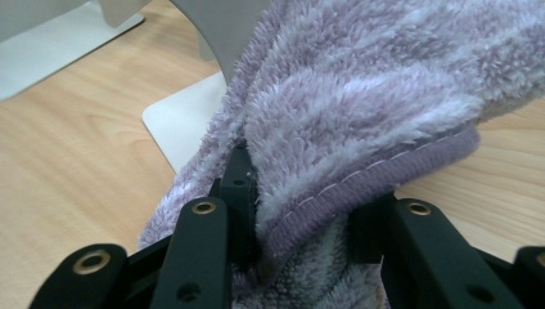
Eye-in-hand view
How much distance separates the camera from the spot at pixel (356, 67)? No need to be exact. 0.08 metres
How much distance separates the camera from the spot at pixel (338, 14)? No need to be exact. 0.08 metres
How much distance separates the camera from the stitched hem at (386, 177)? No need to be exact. 0.07 metres
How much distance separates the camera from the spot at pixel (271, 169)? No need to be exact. 0.08 metres
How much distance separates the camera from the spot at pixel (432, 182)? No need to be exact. 0.14 metres
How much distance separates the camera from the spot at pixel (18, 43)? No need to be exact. 0.24 metres
